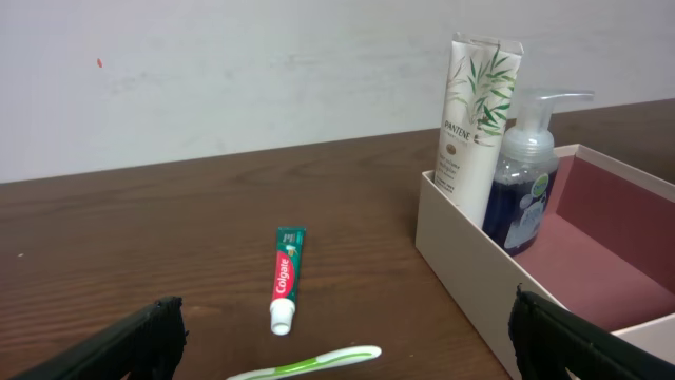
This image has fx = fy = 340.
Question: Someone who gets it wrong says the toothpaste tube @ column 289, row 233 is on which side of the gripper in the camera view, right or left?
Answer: Right

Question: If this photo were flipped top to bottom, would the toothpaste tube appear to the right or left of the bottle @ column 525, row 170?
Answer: Left

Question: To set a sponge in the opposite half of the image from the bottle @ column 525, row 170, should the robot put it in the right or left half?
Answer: Left

